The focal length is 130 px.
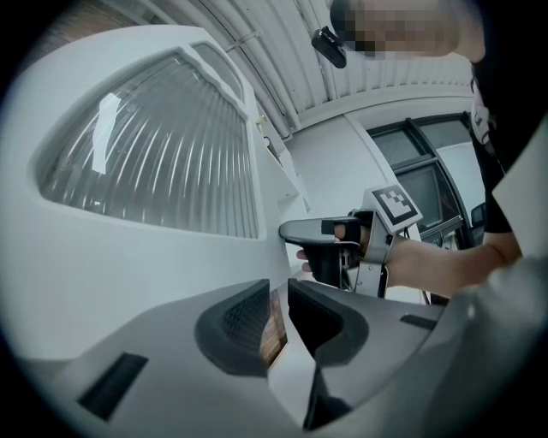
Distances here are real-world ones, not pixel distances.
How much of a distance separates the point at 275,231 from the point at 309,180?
1.195m

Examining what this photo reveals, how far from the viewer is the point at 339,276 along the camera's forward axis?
16.6 cm

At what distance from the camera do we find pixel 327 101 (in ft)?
4.017

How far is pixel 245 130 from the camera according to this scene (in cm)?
21.0

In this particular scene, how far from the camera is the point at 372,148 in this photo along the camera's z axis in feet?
3.380

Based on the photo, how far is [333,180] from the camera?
3.791ft

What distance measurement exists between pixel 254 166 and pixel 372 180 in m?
1.242

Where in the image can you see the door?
(155, 163)

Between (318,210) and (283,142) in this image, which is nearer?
(318,210)

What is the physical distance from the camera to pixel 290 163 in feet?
2.269

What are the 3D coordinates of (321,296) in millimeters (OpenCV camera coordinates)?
(29, 51, 73)

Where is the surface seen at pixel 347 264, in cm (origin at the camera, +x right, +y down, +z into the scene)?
(10.3, 7.0, 16.9)

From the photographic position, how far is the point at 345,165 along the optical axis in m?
1.129

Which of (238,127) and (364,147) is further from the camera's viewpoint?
(364,147)

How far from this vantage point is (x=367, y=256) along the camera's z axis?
0.122 meters

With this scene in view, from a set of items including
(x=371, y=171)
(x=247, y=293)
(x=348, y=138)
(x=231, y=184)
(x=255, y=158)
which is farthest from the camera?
(x=348, y=138)

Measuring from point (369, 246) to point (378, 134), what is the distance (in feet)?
7.026

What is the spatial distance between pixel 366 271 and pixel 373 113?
1.997 meters
